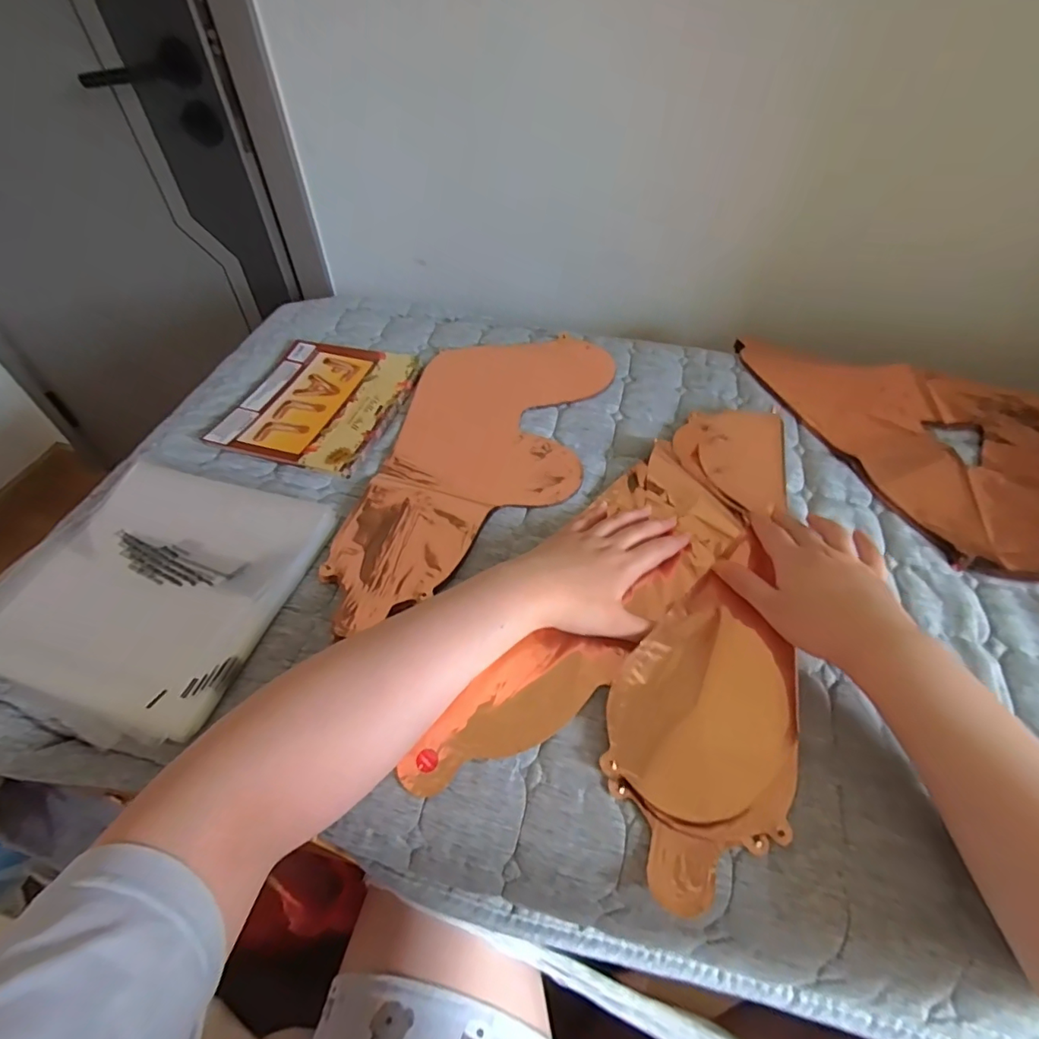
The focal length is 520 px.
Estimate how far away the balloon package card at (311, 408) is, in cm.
58.1
